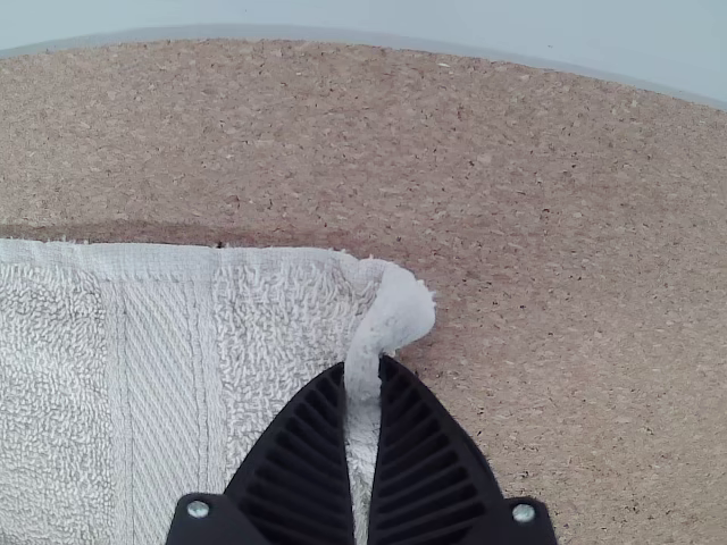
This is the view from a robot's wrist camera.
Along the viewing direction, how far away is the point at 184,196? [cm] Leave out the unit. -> 12.6
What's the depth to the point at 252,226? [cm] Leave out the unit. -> 12.6
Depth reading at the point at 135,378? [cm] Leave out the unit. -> 12.5
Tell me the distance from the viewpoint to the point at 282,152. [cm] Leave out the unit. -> 12.7
